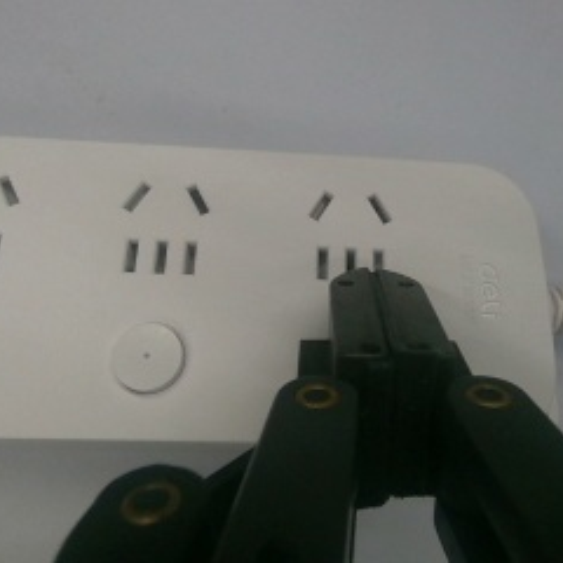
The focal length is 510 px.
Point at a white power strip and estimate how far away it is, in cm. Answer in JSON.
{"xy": [73, 287], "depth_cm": 10.8}
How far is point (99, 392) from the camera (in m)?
0.102
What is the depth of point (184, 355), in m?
0.105
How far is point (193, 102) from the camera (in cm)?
16.1
